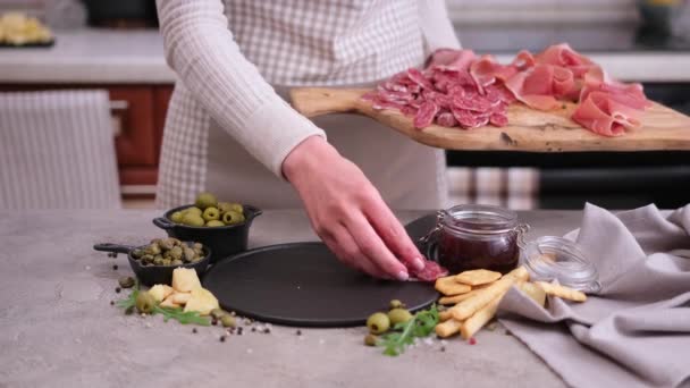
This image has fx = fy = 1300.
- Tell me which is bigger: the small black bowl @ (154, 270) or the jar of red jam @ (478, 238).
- It'd be the small black bowl.
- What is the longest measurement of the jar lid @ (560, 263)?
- Roughly 10cm.
